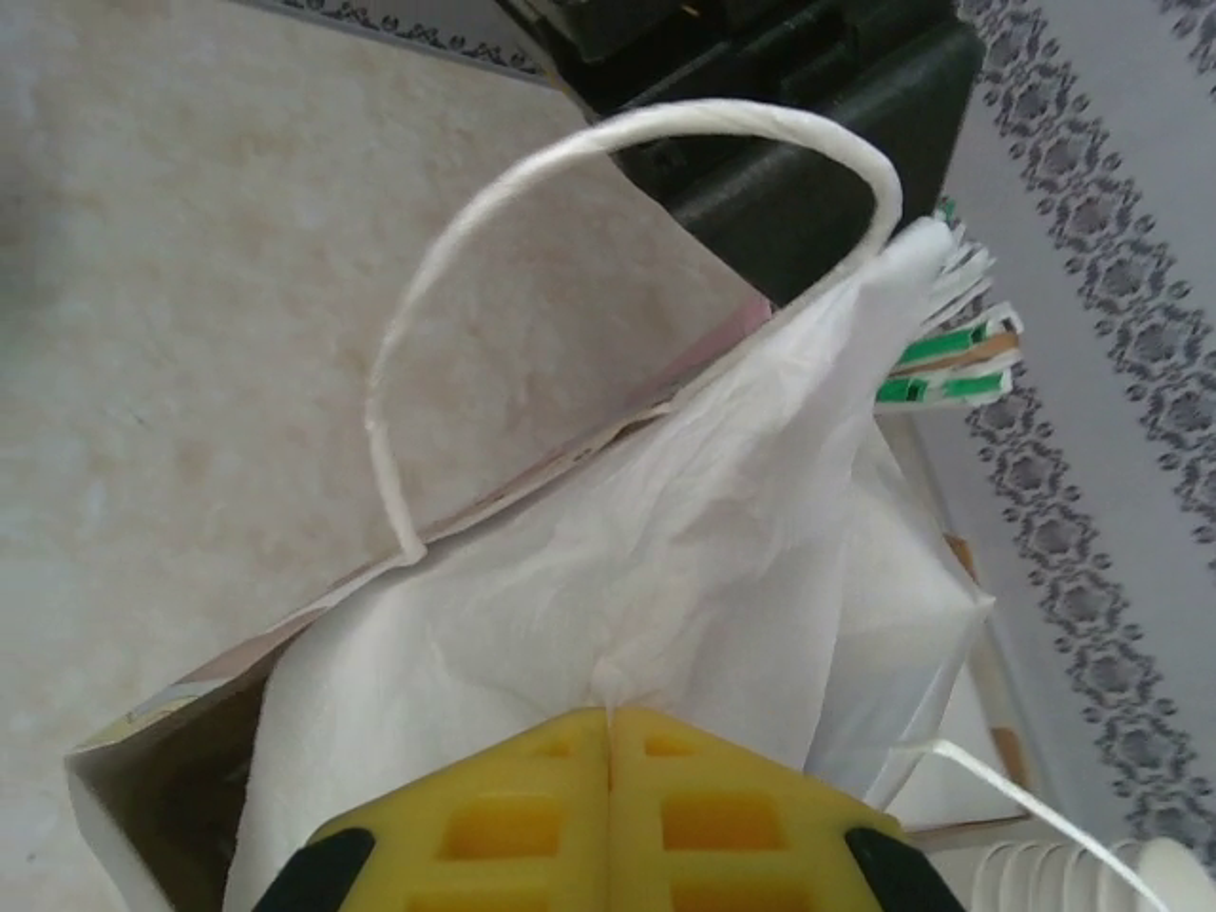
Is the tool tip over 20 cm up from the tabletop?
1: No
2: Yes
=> 2
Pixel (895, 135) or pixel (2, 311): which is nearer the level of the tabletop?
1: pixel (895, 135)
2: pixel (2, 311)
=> 2
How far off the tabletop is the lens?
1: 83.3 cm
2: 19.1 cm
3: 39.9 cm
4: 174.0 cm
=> 3
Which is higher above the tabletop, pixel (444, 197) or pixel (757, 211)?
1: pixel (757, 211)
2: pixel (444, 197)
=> 1
